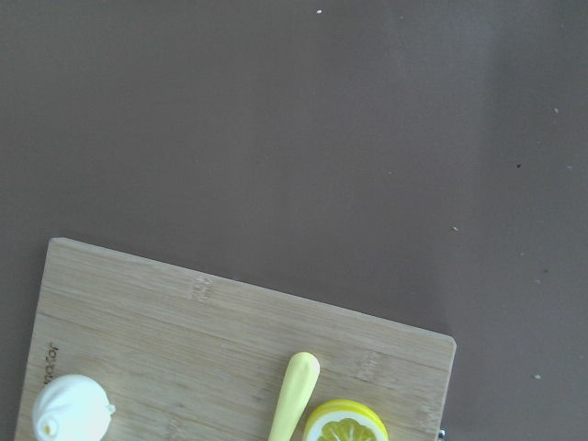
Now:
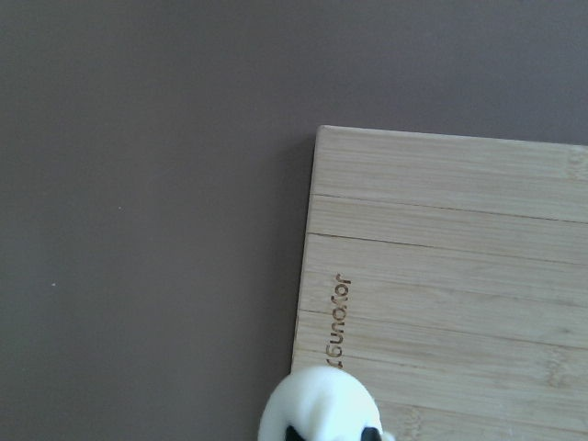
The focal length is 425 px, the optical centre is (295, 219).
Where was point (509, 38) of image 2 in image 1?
[183, 187]
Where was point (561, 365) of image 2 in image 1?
[176, 428]
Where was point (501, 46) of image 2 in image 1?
[177, 193]
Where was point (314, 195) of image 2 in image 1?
[42, 286]
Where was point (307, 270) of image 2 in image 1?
[34, 337]
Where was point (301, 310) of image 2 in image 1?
[29, 363]
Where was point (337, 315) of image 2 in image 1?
[48, 370]
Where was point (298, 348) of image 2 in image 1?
[25, 388]
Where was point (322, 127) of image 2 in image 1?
[51, 239]
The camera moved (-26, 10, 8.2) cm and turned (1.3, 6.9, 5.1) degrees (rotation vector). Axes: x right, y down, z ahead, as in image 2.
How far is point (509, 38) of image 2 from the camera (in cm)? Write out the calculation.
Match in image 1: (183, 187)
Lens distortion: small
With the camera's turn undone = (183, 187) rotated by (-1.3, -6.9, -5.1) degrees = (124, 208)
Disparity in x = 124 - 509 = -385 px
Pixels from centre = 124 - 295 = -171 px
Depth = (focal length × move right - pixels from centre × move ahead) / disparity = (425 × (-26) - (-171) × 8.2) / (-385) = (-11050 - (-1402.2)) / (-385) = -9647.8 / (-385) = 25.1 cm
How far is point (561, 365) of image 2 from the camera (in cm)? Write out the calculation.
Match in image 1: (176, 428)
Lens distortion: small
With the camera's turn undone = (176, 428) rotated by (-1.3, -6.9, -5.1) degrees = (138, 461)
Disparity in x = 138 - 561 = -423 px
Pixels from centre = 138 - 295 = -157 px
Depth = (focal length × move right - pixels from centre × move ahead) / disparity = (425 × (-26) - (-157) × 8.2) / (-423) = (-11050 - (-1287.4)) / (-423) = -9762.6 / (-423) = 23.1 cm
